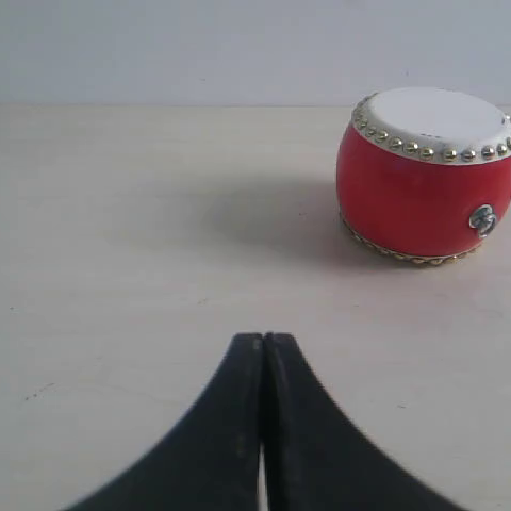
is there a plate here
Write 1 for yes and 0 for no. 0
drum visible? Write 1 for yes and 0 for no. 1
